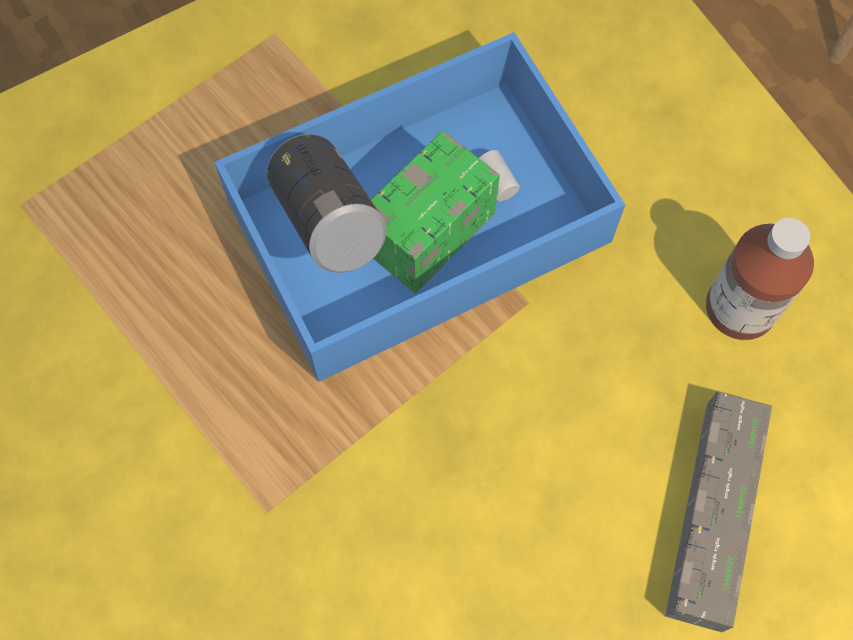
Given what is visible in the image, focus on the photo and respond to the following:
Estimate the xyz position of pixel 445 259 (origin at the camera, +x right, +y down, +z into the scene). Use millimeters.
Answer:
(17, -55, 1038)

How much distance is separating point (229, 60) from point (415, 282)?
314mm

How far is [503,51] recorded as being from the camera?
3.488 feet

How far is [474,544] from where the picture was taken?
959 millimetres

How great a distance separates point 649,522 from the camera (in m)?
0.966

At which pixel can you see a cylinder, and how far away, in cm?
[506, 175], 105.4 cm

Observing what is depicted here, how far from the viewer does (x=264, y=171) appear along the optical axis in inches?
41.14

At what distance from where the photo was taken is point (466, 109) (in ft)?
3.635

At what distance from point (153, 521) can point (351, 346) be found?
222mm

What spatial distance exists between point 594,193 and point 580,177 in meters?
0.025

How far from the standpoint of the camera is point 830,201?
3.537 ft

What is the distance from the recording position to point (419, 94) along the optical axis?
3.475 ft

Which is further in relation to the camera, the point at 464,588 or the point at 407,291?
the point at 407,291

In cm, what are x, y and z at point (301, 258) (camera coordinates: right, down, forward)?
(-11.4, -5.7, 105.0)

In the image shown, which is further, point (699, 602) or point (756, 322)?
point (756, 322)

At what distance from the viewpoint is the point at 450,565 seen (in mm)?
952

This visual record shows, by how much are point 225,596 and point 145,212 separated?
14.36 inches

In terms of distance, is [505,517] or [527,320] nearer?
[505,517]
